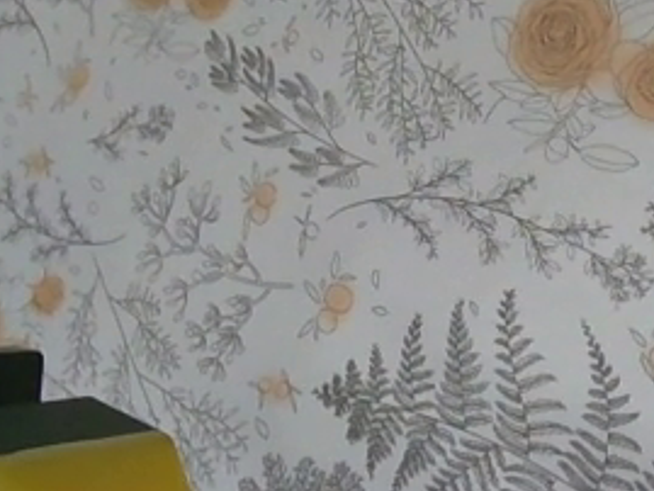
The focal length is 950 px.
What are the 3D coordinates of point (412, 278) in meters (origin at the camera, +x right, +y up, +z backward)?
(0.032, -0.012, -0.353)

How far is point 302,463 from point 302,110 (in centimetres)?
14.0

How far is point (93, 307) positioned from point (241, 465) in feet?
0.37

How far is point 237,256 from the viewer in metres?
0.40

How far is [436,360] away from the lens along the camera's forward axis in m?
0.34

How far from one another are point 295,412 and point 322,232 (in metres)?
0.07

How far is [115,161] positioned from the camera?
45.4cm

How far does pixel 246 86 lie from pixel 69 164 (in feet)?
0.37

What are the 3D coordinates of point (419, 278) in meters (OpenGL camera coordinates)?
(0.034, -0.012, -0.351)

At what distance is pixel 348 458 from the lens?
0.36 m

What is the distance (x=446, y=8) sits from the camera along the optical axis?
359mm

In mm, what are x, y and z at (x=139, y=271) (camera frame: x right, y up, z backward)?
(-83, -11, -435)

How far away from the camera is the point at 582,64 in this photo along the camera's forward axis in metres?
0.32

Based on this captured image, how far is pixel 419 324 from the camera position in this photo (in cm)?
34.9

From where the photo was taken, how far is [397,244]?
0.36 meters

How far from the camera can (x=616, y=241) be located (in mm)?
310

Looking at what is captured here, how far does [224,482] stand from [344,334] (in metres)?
0.08
